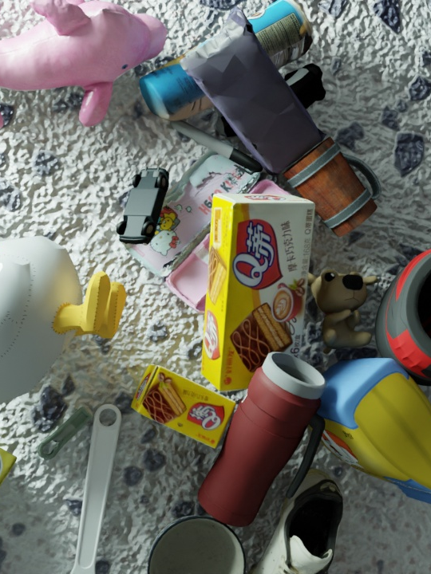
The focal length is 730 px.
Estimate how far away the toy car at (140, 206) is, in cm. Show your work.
Edge pixels: (156, 167), (132, 243)
True size ≈ 9.9 cm
Size in the image = √((156 - 132)² + (243 - 167)²) = 80 px
Depth = focal length · true size / size in the image = 730 · 9.9 / 80 = 90.3 cm
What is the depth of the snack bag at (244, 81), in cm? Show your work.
Edge pixels: (211, 38), (305, 156)
True size ≈ 18.6 cm
Size in the image = √((305 - 211)² + (156 - 38)²) = 151 px
Depth = focal length · true size / size in the image = 730 · 18.6 / 151 = 89.9 cm
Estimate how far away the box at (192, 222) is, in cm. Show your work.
Edge pixels: (257, 174), (170, 290)
True size ≈ 18.7 cm
Size in the image = √((257 - 170)² + (290 - 174)²) = 145 px
Depth = focal length · true size / size in the image = 730 · 18.7 / 145 = 94.1 cm
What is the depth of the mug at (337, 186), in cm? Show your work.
Edge pixels: (306, 154), (366, 219)
True size ≈ 11.8 cm
Size in the image = √((366 - 306)² + (219 - 154)²) = 88 px
Depth = focal length · true size / size in the image = 730 · 11.8 / 88 = 97.9 cm
